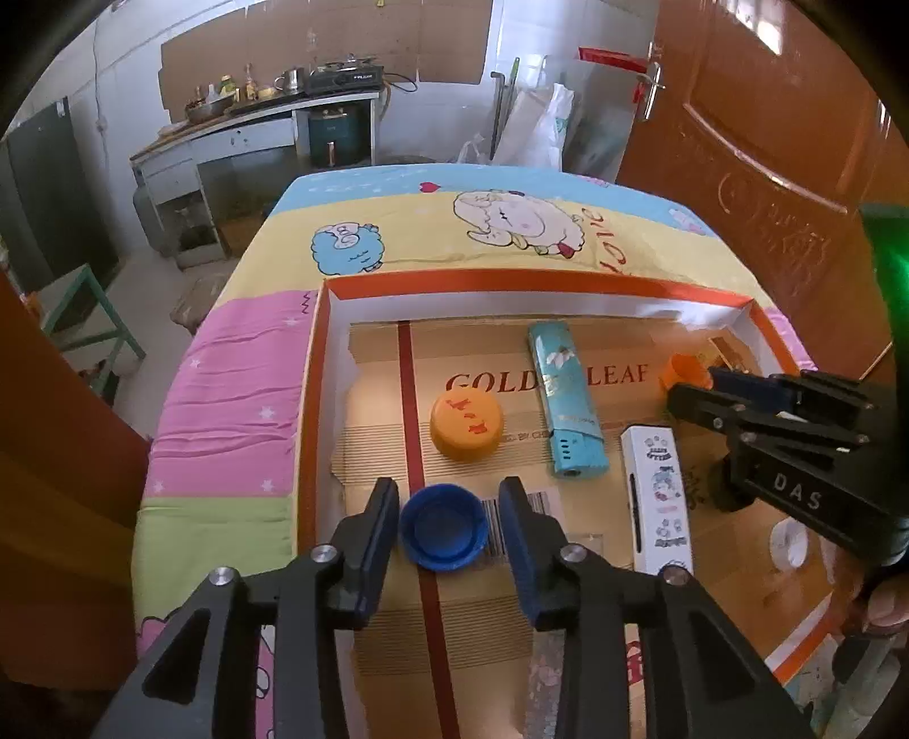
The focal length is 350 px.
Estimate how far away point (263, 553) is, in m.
0.110
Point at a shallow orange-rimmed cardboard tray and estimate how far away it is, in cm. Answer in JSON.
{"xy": [528, 281], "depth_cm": 16.5}
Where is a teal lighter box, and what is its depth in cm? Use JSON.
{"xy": [563, 398], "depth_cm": 14.1}
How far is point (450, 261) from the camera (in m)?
0.215
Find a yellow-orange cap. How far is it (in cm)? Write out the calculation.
Pixel: (466, 419)
Endpoints: (466, 386), (466, 463)
Size in pixels = 463 − 386 = 77 px
Physical size ≈ 3.0 cm
Depth = focal length × physical size / size in pixels = 350 × 3.0 / 77 = 13.6 cm
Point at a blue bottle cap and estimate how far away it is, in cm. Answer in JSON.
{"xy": [443, 535], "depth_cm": 11.2}
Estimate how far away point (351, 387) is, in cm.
15.2
